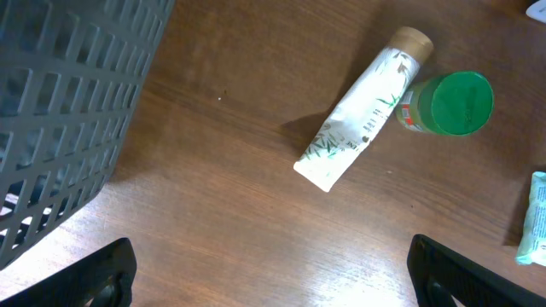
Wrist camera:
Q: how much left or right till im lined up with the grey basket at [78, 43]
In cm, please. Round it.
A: Looks like 12 cm to the left.
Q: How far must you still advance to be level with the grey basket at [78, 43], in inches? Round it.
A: Around 5 in to go.
